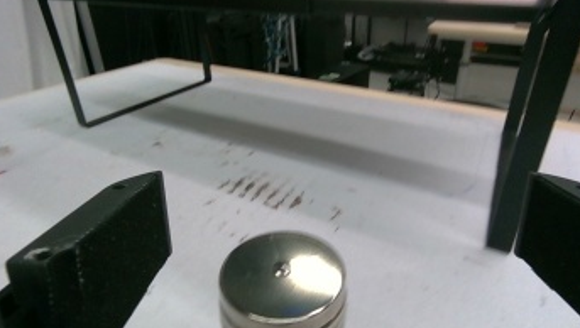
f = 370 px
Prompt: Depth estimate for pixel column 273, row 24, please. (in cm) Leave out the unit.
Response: 229

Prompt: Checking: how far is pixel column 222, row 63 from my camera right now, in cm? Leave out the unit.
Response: 204

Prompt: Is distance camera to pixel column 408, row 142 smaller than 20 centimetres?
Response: no

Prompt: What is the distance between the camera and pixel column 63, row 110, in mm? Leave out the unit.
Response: 483

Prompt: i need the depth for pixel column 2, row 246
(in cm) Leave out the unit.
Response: 25

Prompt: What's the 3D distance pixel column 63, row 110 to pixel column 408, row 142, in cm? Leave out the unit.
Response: 43

